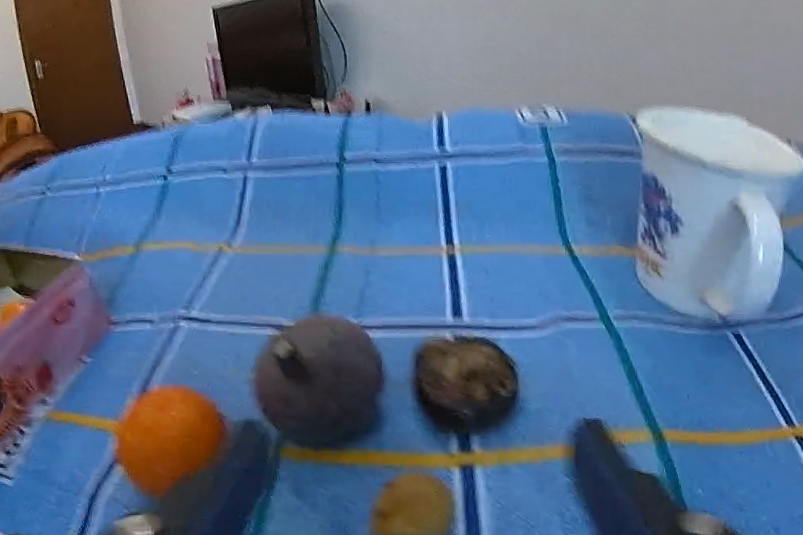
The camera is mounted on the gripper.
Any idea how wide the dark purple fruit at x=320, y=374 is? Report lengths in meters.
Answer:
0.049 m wide.
